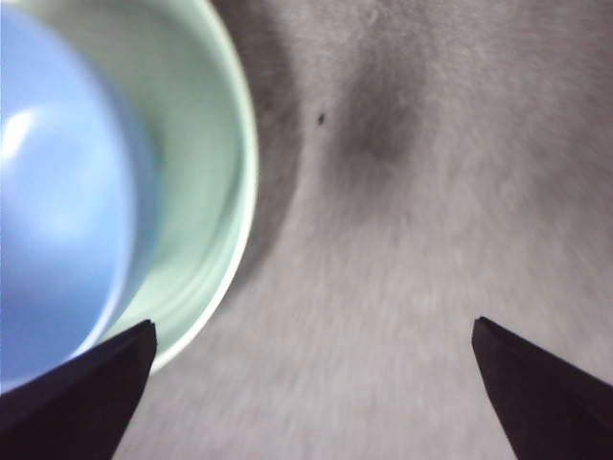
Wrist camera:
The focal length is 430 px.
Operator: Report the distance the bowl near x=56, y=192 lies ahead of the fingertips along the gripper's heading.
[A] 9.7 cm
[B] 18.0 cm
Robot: A
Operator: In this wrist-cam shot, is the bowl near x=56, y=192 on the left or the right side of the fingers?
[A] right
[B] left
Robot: B
